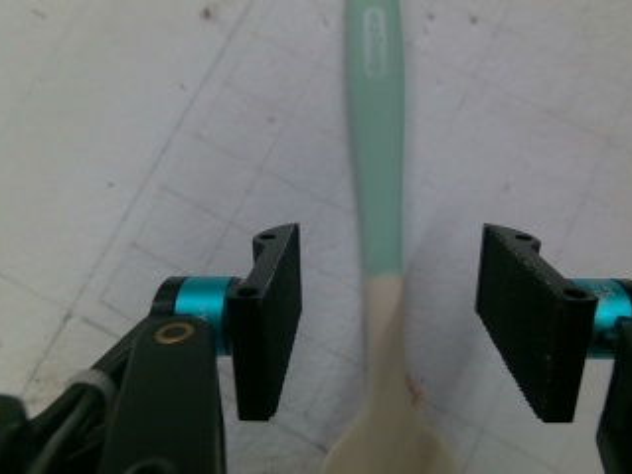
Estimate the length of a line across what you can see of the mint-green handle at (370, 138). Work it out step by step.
Physical span ≈ 1.6 cm
Edges: (352, 138), (403, 138)
Apparent span = 403 - 352 = 51 px
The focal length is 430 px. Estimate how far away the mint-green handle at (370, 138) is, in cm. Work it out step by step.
Distance = focal length * physical span / apparent span = 430 * 1.6 / 51 = 13.5 cm
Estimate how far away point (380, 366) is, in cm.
12.9
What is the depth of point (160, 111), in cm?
14.0
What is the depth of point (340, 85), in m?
0.141
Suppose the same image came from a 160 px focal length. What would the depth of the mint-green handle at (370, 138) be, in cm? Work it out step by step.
Distance = focal length * physical span / apparent span = 160 * 1.6 / 51 = 5.0 cm
